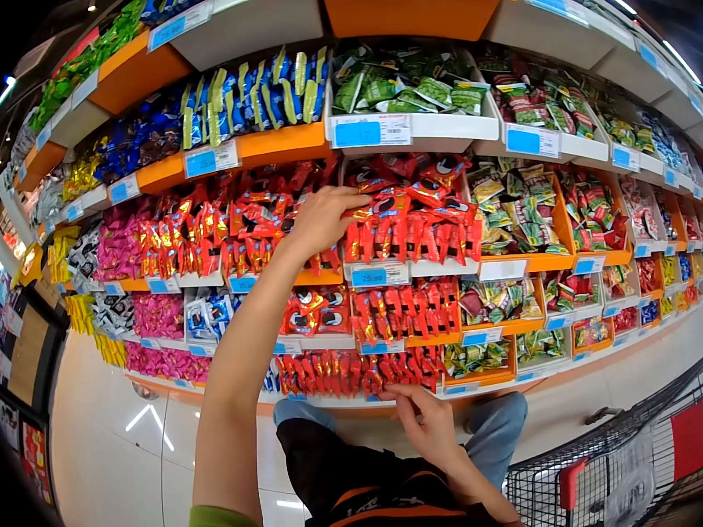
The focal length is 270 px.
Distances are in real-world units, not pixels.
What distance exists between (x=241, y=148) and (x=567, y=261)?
1.856ft

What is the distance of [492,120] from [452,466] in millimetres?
440

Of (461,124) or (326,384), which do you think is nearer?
(461,124)

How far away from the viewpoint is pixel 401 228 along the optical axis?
38.4 cm

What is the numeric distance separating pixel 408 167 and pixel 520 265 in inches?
10.37

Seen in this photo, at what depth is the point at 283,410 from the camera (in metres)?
0.626

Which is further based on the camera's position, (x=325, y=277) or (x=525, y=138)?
(x=325, y=277)

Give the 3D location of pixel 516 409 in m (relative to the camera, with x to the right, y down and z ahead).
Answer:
(0.422, 0.388, 0.532)

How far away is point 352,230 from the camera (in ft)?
1.295

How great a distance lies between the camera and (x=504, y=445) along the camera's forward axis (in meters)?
0.458

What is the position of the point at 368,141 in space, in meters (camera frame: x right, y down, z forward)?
(0.018, -0.142, 0.294)

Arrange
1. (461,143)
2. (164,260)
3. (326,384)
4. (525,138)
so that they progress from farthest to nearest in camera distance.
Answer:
1. (326,384)
2. (164,260)
3. (461,143)
4. (525,138)

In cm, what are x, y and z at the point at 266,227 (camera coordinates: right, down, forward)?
(-13.9, -5.7, 42.1)

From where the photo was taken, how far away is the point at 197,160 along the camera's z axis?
0.317m

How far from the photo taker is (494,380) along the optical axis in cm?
63.7

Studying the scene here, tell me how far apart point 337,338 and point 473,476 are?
36.2 cm

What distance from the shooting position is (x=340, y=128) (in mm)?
290

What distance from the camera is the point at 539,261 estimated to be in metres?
0.385

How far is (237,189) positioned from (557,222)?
2.087 ft

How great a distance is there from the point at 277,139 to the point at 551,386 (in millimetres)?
1274

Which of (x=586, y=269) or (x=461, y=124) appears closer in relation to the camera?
(x=461, y=124)

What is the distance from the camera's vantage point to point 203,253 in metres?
0.417

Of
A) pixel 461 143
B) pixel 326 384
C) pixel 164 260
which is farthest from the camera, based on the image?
pixel 326 384
